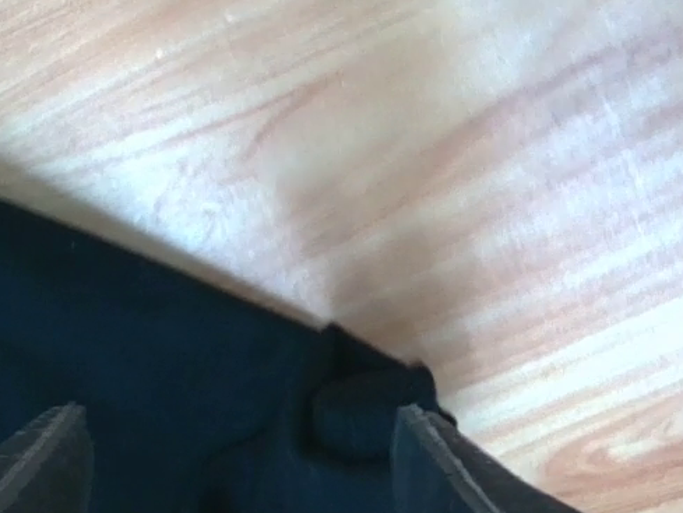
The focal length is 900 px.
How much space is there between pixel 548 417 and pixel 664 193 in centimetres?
6.0

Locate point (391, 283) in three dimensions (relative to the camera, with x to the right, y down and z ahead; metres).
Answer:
(0.012, 0.007, 0.226)

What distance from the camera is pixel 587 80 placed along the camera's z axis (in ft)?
0.695

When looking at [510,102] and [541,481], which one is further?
[541,481]

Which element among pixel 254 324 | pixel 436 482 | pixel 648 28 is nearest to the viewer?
pixel 436 482

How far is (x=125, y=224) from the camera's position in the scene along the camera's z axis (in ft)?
0.749

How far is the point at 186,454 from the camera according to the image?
238 mm

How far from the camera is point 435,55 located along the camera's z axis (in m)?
0.213

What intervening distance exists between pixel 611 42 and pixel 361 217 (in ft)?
0.221

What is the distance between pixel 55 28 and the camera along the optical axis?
0.218 m

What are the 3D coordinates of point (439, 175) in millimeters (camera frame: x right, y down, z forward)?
(22, -19, 219)

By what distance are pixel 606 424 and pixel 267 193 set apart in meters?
0.102

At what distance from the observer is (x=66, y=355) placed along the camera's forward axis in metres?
0.232

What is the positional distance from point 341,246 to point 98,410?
7.9cm

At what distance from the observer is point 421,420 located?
13.8 centimetres

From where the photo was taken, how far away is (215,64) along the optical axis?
0.217m

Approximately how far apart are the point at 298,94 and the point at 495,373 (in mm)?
84

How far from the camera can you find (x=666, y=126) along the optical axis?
21.3cm

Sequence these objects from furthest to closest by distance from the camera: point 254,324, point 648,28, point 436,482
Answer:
point 254,324
point 648,28
point 436,482

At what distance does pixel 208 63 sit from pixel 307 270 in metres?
0.056

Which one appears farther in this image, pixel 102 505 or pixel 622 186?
pixel 102 505

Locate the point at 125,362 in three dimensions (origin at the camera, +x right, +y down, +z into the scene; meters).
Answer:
(-0.057, 0.028, 0.232)
